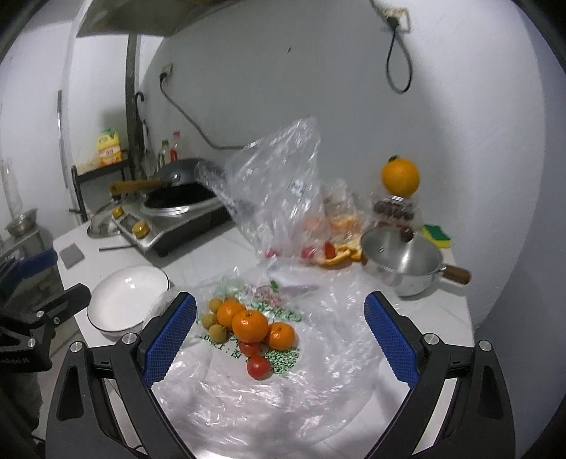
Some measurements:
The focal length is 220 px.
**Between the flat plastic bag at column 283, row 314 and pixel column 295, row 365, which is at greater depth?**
The flat plastic bag at column 283, row 314 sits farther back.

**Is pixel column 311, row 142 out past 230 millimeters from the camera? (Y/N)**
Y

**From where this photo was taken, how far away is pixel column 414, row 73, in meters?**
Its depth is about 0.387 meters.

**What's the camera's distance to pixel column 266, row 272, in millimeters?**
Close to 343 millimeters.

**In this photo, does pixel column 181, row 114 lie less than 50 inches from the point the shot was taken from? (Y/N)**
Y

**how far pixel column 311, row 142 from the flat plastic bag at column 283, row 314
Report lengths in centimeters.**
My estimate is 31.1 centimeters.

